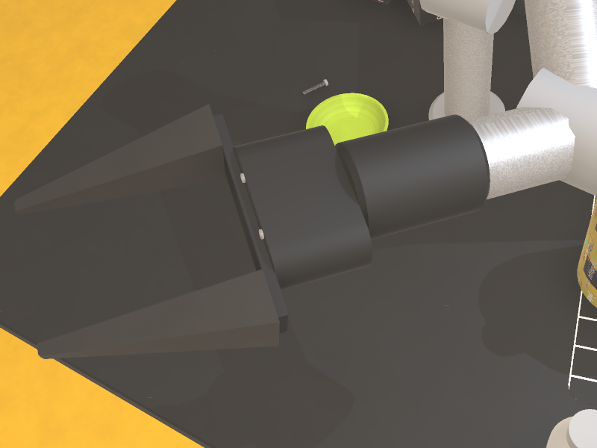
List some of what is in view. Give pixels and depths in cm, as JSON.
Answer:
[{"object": "bowl", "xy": [349, 116], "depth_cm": 81.9}]

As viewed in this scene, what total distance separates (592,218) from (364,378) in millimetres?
234

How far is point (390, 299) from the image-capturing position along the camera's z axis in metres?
0.691

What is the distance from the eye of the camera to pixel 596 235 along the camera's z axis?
1.924 ft

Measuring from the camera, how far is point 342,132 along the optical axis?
2.653ft

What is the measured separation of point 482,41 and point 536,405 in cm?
31.5

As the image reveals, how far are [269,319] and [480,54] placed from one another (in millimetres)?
416

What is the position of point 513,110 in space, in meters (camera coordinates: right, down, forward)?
(0.117, -0.062, 0.403)

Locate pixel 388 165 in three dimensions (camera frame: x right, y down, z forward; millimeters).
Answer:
(45, -29, 371)

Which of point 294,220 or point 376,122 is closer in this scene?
point 294,220

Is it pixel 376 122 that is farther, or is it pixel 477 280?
pixel 376 122

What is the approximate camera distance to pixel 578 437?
476mm

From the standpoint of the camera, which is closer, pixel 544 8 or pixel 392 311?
pixel 544 8

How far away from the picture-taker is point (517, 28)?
0.856m

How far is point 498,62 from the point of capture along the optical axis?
0.832m

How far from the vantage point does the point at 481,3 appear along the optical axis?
1.962 feet

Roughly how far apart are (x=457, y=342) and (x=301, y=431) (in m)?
0.158

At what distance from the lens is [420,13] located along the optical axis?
87.0cm
